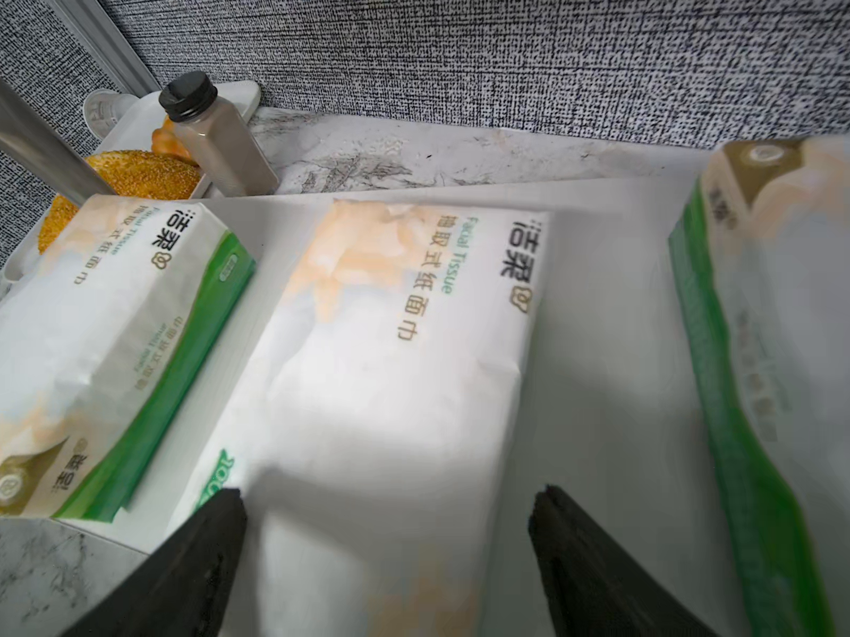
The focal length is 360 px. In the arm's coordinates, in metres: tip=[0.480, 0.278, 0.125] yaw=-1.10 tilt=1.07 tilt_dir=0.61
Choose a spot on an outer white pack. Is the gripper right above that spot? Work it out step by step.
Outer white pack: pixel (360, 436)
Where the gripper would land: (390, 512)
Gap right in the picture ≈ -0.005 m
Gap up in the picture ≈ 0.016 m
Picture right, in the arm's axes = (cos(yaw), sin(yaw)) = (cos(-1.10), sin(-1.10)) = (0.454, -0.891)
Picture up, in the arm's axes = (-sin(yaw), cos(yaw)) = (0.891, 0.454)
Move = gap right × picture right + gap up × picture up = -0.005 × (0.454, -0.891) + 0.016 × (0.891, 0.454) = (0.012, 0.012) m
Goal = tip + move = (0.480, 0.278) + (0.012, 0.012) = (0.492, 0.290) m
Length of the move = √(0.012² + 0.012²) = 0.017 m
Lined up (within 0.02 m)? 0.017 < 0.02, so yes
